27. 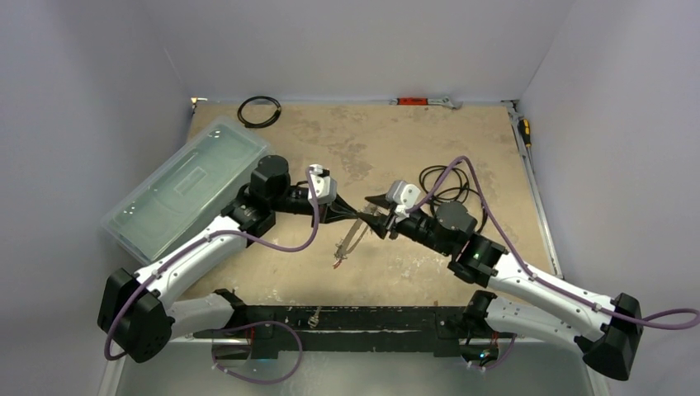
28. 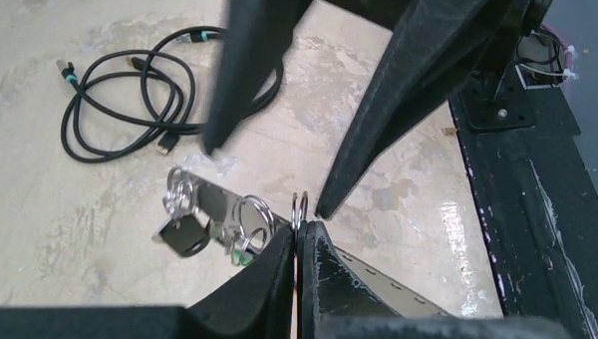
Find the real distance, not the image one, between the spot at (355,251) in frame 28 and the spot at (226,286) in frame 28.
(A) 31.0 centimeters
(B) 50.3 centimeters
A
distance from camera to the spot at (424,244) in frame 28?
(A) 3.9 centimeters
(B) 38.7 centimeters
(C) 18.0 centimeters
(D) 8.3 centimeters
B
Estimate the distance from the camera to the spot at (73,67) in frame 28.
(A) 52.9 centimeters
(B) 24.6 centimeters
A
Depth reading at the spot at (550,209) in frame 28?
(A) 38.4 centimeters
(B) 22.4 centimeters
A
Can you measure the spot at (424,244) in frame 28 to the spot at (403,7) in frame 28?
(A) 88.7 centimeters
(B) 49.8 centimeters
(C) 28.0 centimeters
C
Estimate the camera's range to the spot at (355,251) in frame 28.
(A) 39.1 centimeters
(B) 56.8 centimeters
A
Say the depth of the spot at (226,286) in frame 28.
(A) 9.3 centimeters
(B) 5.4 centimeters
A
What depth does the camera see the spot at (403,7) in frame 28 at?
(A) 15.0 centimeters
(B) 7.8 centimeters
A
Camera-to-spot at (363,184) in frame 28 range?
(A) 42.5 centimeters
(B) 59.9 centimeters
A
